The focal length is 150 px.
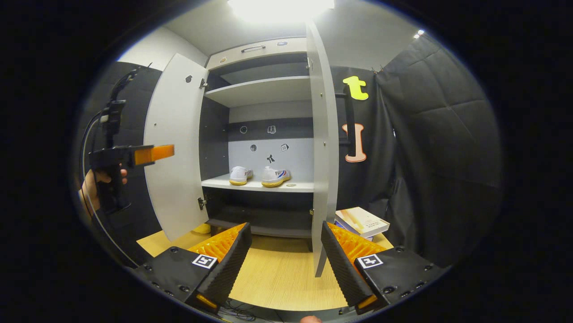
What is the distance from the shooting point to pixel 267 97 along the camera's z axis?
0.639 meters

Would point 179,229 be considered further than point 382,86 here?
No

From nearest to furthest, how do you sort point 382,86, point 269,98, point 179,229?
point 179,229 → point 269,98 → point 382,86

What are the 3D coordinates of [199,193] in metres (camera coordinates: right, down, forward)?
(-0.376, 0.134, 0.516)

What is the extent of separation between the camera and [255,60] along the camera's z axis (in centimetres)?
48.7

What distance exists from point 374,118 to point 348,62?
697 millimetres

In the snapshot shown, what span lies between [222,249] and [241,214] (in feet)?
2.004

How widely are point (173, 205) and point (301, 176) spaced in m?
0.559

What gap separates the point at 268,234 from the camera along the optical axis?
474 millimetres

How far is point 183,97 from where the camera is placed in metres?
0.382

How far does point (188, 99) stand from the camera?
40.9 cm

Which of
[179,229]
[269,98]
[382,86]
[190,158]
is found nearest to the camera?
[179,229]

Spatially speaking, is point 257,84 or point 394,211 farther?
point 394,211

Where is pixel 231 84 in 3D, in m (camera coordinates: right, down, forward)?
(-0.339, -0.549, 0.685)

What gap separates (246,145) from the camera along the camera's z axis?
775 millimetres

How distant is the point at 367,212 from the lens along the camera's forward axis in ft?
2.173

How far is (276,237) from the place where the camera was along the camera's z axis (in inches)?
23.50

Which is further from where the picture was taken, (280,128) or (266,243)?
(280,128)

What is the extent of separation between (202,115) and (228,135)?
0.859 feet

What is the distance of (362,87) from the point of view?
90.3 centimetres

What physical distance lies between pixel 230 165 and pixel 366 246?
81.8 centimetres

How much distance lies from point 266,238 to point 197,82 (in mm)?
857

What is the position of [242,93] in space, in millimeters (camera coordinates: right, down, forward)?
(-208, -372, 562)
